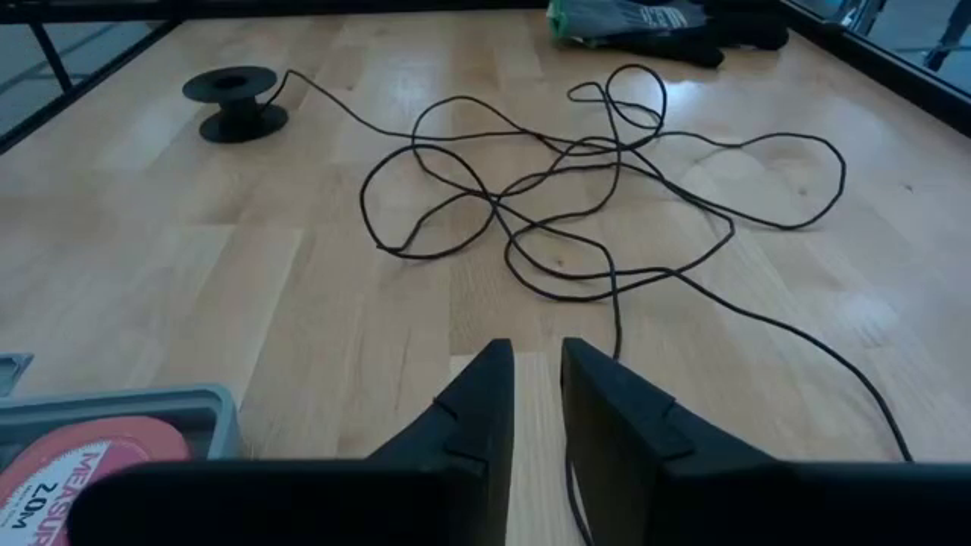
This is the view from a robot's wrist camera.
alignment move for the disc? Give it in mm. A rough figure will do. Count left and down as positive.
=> [202, -45]
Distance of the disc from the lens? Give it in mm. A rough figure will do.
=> 365
